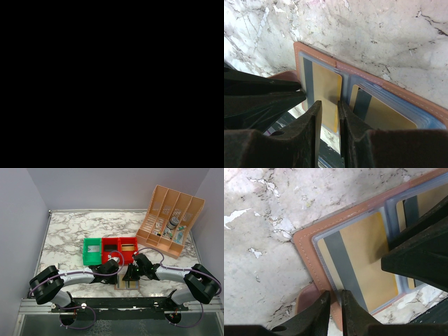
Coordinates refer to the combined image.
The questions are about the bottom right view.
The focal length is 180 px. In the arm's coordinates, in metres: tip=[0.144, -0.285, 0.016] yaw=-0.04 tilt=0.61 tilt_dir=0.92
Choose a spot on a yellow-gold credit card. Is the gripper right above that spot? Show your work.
Yellow-gold credit card: pixel (362, 264)
Going straight down, the gripper lands at: (332, 289)
Offset right in the image ≈ 0.024 m
Offset up in the image ≈ 0.022 m
Image right, in the arm's axes = (cos(yaw), sin(yaw)) = (cos(-0.04), sin(-0.04)) = (0.999, -0.040)
Image up, in the arm's axes = (-sin(yaw), cos(yaw)) = (0.040, 0.999)
Move = offset right · image right + offset up · image up = 0.024 · (0.999, -0.040) + 0.022 · (0.040, 0.999) = (0.025, 0.021) m
New position = tip + move = (0.144, -0.285) + (0.025, 0.021) = (0.169, -0.264) m
Length of the move = √(0.025² + 0.021²) = 0.033 m
Lined up (within 0.02 m)? 0.033 ≥ 0.02, so no
